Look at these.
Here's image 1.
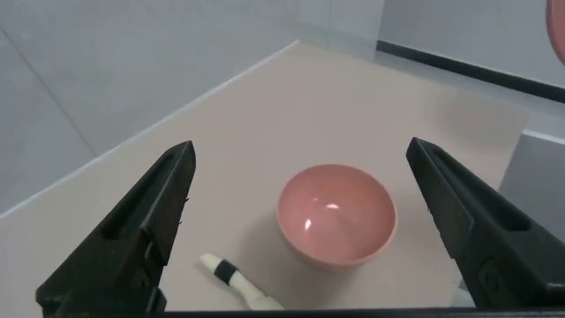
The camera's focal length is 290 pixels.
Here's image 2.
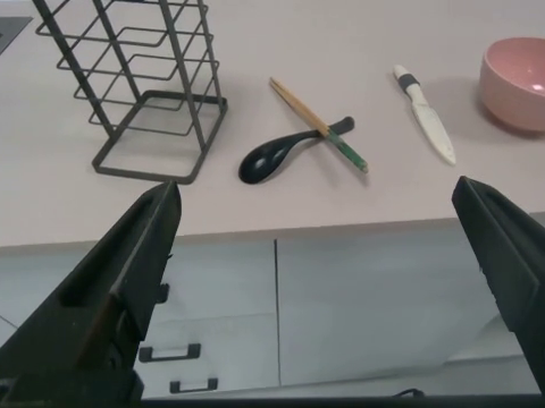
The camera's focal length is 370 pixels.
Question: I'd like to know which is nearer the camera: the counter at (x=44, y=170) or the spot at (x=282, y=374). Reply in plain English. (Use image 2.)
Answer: The nearer to the camera, of the counter at (x=44, y=170) and the spot at (x=282, y=374), is the counter at (x=44, y=170).

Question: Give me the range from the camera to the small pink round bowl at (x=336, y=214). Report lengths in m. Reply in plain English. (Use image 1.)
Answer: The depth of the small pink round bowl at (x=336, y=214) is 0.43 m.

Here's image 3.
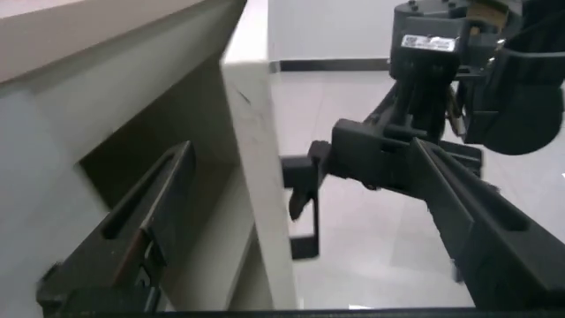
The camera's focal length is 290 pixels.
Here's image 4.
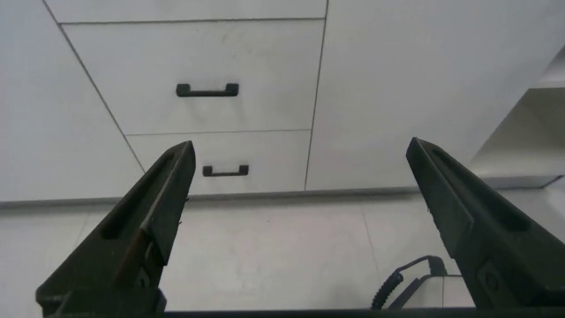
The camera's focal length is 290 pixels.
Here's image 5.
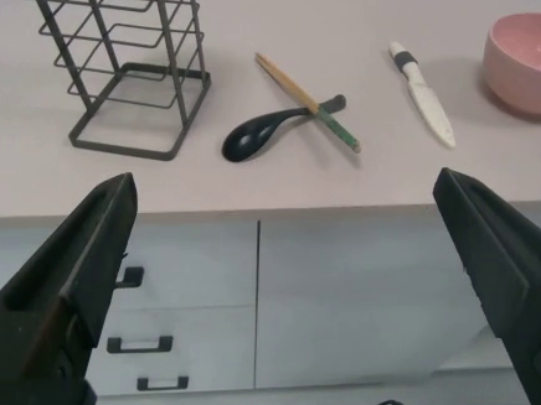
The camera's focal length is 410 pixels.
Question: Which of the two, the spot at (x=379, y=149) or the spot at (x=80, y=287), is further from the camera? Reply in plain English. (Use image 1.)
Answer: In terms of distance to the camera, between the spot at (x=379, y=149) and the spot at (x=80, y=287) the larger belongs to the spot at (x=379, y=149).

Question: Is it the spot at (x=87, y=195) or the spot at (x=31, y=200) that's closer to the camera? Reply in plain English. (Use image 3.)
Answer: The nearer to the camera, of the spot at (x=87, y=195) and the spot at (x=31, y=200), is the spot at (x=31, y=200).

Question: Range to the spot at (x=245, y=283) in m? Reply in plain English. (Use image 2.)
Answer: The spot at (x=245, y=283) has a depth from the camera of 0.50 m.

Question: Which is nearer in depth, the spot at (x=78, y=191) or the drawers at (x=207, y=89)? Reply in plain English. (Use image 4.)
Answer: Out of the spot at (x=78, y=191) and the drawers at (x=207, y=89), closest to the camera is the drawers at (x=207, y=89).

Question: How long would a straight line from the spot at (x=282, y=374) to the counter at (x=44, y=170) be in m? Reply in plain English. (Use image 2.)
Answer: The straight-line distance between the spot at (x=282, y=374) and the counter at (x=44, y=170) is 0.71 m.

